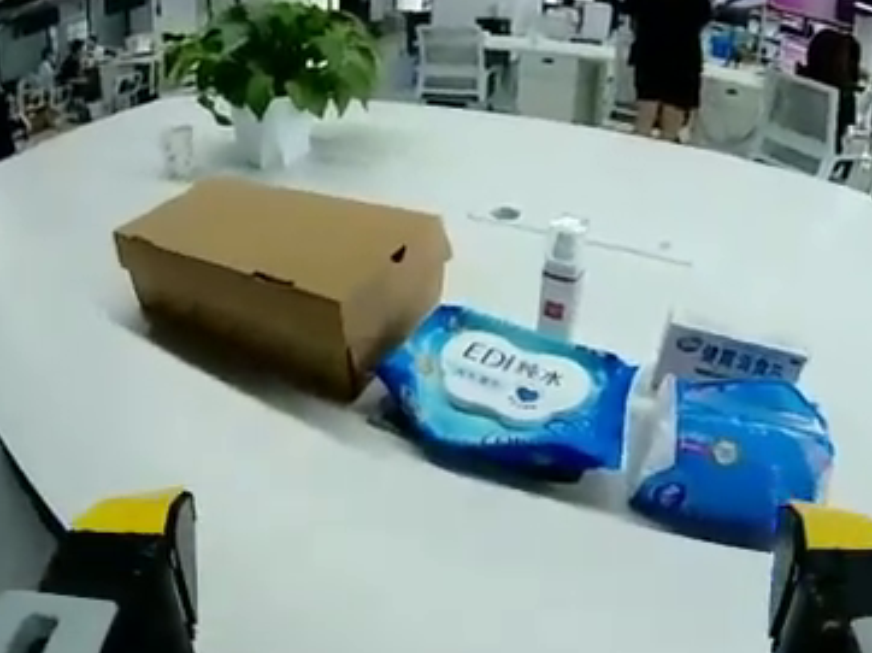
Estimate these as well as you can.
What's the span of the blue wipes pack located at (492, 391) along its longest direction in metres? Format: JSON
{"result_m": 0.166}

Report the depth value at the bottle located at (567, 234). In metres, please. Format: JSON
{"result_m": 0.369}

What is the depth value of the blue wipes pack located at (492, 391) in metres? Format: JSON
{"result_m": 0.337}

